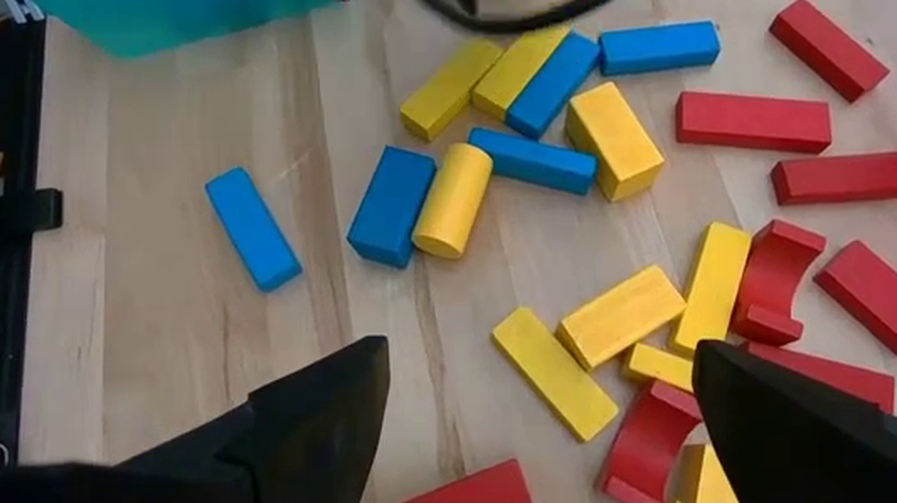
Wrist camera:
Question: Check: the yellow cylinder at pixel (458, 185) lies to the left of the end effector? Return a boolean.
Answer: true

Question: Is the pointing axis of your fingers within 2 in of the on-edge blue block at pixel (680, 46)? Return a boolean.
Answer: false

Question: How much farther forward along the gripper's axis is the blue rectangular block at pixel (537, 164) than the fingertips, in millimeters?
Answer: Around 220 mm to go.

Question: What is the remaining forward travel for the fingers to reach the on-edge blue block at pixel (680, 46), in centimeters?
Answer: Close to 28.2 cm.

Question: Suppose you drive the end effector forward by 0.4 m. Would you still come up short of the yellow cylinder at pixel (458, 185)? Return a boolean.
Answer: false

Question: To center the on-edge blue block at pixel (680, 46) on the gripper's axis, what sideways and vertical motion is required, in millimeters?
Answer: Go 109 mm to the right and 64 mm up.

